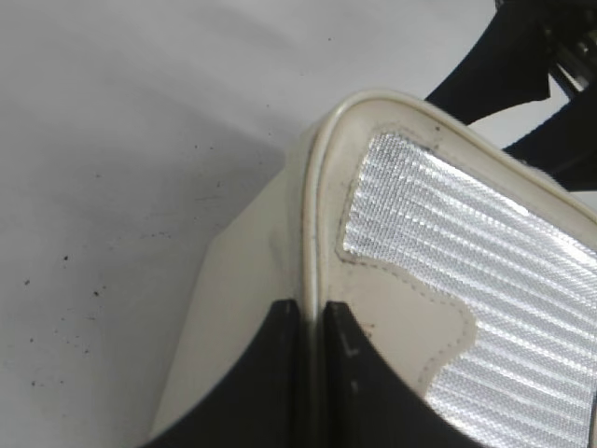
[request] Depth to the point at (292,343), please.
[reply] 9.6cm
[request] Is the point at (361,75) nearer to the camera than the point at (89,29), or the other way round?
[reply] The point at (89,29)
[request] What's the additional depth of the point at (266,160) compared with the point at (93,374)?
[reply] 6.4cm
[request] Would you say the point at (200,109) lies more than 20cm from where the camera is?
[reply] Yep
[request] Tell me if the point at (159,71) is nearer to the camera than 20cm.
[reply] Nope
